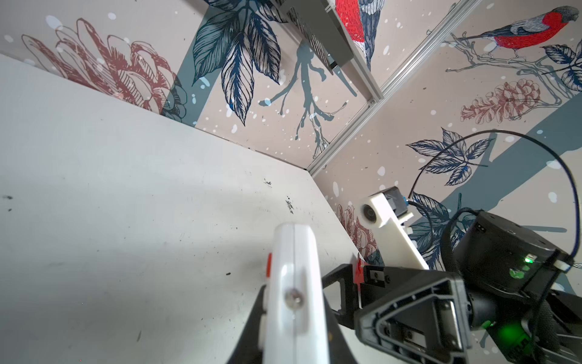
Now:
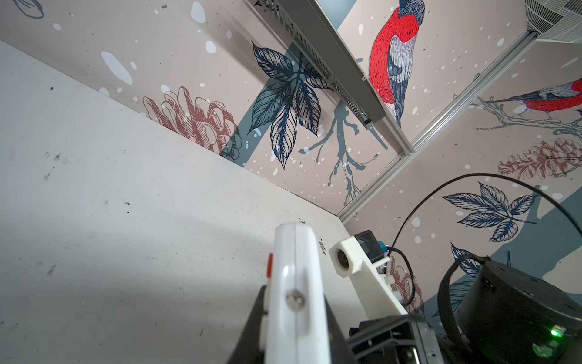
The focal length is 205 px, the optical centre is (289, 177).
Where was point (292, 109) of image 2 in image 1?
[245, 51]
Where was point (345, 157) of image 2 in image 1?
[312, 107]
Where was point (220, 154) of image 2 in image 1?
[161, 112]
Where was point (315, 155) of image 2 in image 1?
[278, 107]
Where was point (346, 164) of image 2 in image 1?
[314, 115]
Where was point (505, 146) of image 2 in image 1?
[471, 89]
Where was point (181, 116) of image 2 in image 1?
[92, 63]
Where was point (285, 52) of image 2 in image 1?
out of view
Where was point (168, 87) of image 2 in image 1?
[59, 20]
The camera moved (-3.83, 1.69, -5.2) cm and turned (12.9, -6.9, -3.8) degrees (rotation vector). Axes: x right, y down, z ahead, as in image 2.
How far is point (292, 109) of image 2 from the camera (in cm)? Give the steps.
Same point in image 1: (245, 51)
Lens distortion: small, but non-square pixels can throw off triangulation
Estimated depth ≈ 63.2 cm
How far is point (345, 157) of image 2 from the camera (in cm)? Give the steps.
Same point in image 1: (312, 107)
Lens distortion: small
With the camera's turn undone = (312, 107) rotated by (-12.9, 6.9, 3.8) degrees = (339, 157)
Parallax in x = 339 - 345 = -6 px, too small to triangulate
Estimated depth ≈ 81.8 cm
